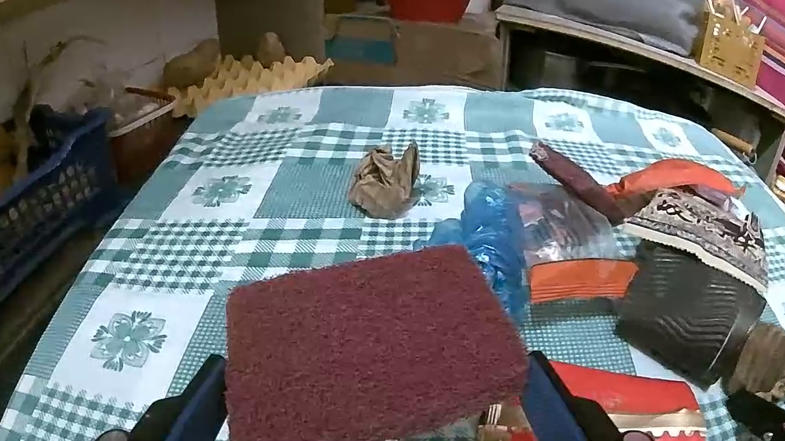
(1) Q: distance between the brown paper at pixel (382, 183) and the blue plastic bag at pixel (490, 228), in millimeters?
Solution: approx 86 mm
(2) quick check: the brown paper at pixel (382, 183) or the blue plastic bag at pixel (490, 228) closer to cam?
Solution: The blue plastic bag, it seems.
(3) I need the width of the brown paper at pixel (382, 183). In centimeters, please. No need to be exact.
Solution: About 4 cm across.
